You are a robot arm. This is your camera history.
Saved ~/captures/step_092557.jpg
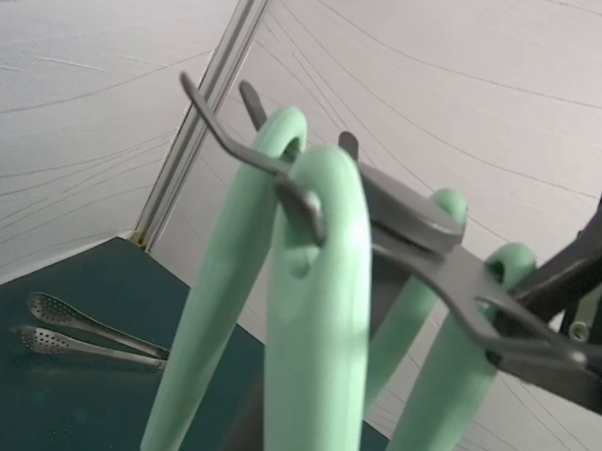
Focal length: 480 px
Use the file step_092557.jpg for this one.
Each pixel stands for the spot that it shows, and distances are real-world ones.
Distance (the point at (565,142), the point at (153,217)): 60.6 centimetres
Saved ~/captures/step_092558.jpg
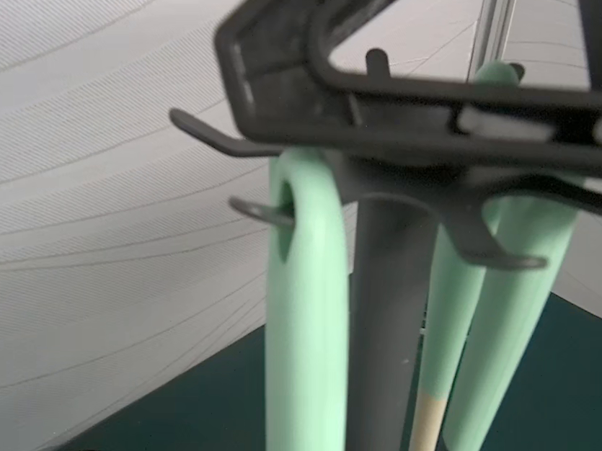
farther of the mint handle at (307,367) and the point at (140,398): the point at (140,398)
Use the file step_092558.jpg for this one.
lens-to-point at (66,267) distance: 43.1 centimetres
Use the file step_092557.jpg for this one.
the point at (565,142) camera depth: 61.5 centimetres
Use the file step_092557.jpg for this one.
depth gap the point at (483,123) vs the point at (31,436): 20.4 centimetres
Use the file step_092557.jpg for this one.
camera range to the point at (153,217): 79.3 centimetres
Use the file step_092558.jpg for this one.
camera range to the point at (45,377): 45.8 centimetres
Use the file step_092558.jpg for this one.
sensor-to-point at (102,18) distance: 37.4 centimetres
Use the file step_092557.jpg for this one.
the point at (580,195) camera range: 62.0 centimetres
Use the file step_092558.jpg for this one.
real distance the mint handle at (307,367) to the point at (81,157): 38.2 centimetres
